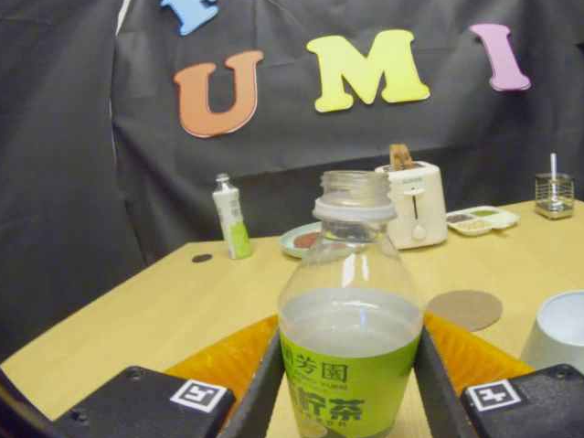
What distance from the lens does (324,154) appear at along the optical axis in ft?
2.598

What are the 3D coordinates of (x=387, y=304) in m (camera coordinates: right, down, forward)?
(0.033, 0.037, 0.101)

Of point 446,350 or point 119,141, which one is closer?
point 446,350

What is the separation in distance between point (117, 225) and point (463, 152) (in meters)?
1.091

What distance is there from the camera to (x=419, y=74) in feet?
2.311

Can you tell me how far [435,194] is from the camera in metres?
0.488

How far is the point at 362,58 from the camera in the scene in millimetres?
732

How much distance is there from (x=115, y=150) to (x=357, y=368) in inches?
40.74

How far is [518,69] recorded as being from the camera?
60.7cm

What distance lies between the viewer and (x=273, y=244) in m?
0.727

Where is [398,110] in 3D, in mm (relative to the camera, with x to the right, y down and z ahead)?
(290, -351, 735)

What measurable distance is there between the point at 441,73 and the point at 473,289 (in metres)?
0.735

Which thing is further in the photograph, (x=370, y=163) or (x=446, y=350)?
(x=370, y=163)

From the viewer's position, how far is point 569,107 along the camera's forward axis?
0.580 metres

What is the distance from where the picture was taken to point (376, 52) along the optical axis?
28.35 inches

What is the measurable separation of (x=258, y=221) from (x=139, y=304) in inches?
18.64

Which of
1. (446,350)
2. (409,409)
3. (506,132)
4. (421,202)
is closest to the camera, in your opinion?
(446,350)

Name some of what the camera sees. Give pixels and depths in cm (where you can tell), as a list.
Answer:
- cup (577,333)
- uncapped bottle (351,339): 9.6 cm
